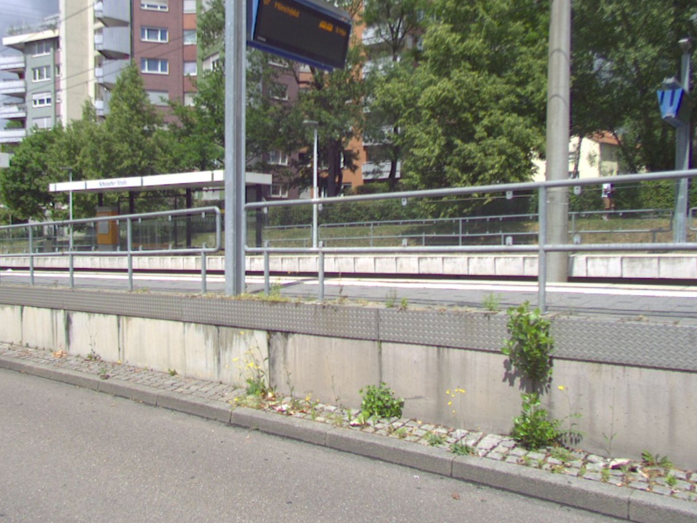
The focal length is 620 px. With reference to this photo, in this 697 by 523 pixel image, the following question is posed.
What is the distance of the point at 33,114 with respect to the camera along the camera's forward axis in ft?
217

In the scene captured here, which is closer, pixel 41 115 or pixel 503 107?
pixel 503 107

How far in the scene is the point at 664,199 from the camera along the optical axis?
26477mm

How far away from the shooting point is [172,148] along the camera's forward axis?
3777 centimetres

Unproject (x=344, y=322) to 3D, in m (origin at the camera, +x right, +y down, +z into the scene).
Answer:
(-0.04, 0.49, 5.14)

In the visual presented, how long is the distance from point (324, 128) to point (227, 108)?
30756 millimetres

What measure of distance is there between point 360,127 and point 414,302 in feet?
95.9

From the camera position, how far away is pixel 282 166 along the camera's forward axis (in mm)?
53181

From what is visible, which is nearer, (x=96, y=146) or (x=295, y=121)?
(x=295, y=121)

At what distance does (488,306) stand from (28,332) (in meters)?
6.49

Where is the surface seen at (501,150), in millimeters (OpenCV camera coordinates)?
(5285, -3822, 22468)

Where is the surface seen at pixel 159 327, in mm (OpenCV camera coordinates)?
(-2069, 698, 6576)

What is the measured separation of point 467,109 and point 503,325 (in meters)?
20.0

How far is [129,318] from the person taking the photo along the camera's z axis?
22.4 ft

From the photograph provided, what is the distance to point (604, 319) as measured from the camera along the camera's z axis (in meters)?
4.12

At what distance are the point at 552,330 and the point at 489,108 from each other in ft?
66.8

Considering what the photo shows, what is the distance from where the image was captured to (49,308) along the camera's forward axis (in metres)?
7.81

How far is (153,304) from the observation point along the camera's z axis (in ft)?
21.6

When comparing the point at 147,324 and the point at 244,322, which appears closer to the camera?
the point at 244,322

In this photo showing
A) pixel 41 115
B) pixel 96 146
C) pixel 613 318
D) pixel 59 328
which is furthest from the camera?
pixel 41 115

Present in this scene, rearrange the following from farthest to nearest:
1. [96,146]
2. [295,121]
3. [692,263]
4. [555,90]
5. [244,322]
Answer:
[96,146]
[295,121]
[692,263]
[555,90]
[244,322]

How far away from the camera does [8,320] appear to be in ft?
27.9

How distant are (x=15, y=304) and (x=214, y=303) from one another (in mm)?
4221
